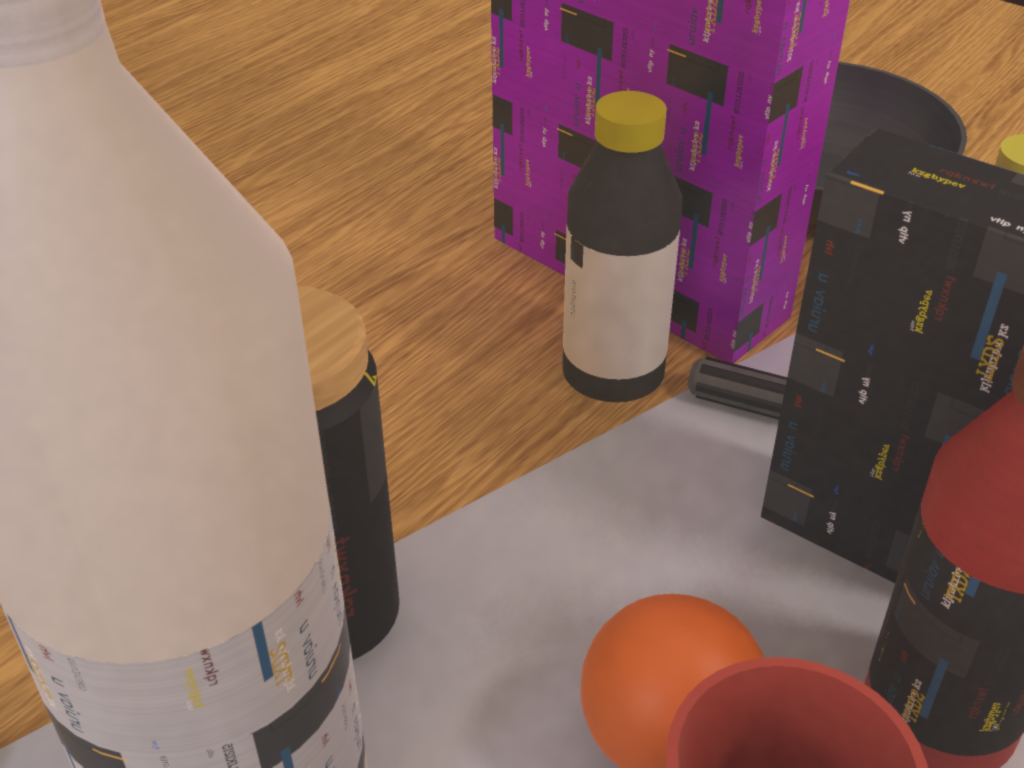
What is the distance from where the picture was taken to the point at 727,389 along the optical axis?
580 mm

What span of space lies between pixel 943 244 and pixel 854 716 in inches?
6.40

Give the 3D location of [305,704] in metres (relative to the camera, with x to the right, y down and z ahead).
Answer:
(-0.057, 0.088, 0.336)

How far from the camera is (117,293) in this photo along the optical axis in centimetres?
23.9

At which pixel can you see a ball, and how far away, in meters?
[654, 671], 0.401 meters

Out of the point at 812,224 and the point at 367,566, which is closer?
the point at 367,566

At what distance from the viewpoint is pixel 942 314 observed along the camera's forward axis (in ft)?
1.390

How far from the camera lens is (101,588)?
0.274 meters

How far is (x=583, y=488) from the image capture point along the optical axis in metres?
0.551

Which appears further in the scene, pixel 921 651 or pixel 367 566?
pixel 367 566

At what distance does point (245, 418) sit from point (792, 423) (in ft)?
0.942

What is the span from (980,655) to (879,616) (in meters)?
0.101

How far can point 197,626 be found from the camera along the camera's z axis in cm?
29.0

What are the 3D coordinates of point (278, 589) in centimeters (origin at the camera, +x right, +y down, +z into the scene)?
(-5.8, 5.1, 30.2)

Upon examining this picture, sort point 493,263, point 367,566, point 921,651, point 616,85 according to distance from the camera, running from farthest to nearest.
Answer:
point 493,263, point 616,85, point 367,566, point 921,651

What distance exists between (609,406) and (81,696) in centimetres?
33.3

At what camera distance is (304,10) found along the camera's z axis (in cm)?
93.5

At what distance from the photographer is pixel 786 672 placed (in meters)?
0.345

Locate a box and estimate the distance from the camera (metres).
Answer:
[895,340], 0.442 metres
